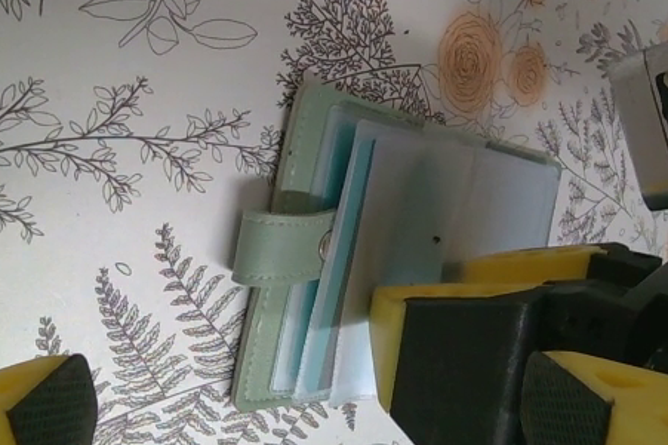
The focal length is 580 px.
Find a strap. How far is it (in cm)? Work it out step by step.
Location: (280, 248)
Endpoints: (237, 249), (325, 249)
Apparent size = 325 - 237 = 88 px
Physical size ≈ 2.8 cm
Distance = focal length * physical size / apparent size = 580 * 2.8 / 88 = 18.5 cm
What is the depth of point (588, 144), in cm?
29.6
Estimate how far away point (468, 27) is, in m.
0.227
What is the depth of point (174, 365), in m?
0.167
